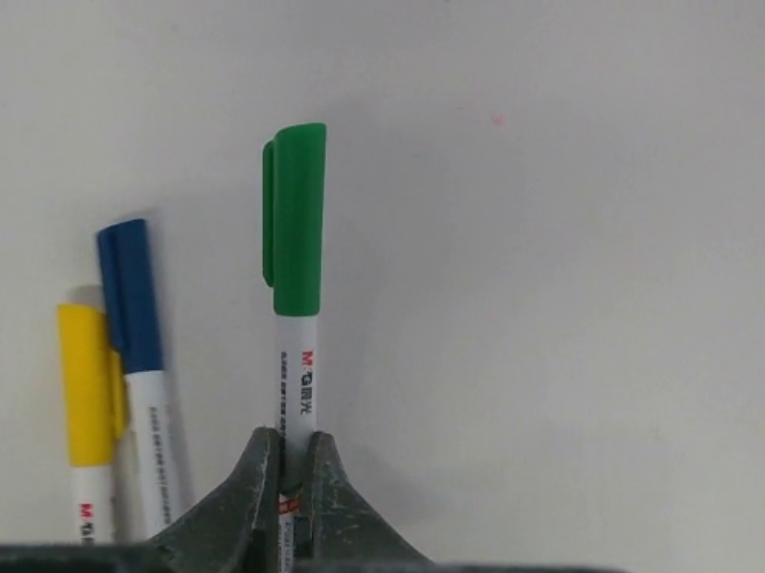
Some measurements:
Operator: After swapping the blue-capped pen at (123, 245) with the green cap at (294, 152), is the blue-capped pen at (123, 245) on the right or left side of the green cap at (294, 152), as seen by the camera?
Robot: right
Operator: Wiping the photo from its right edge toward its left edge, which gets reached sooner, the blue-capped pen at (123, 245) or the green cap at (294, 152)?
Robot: the green cap
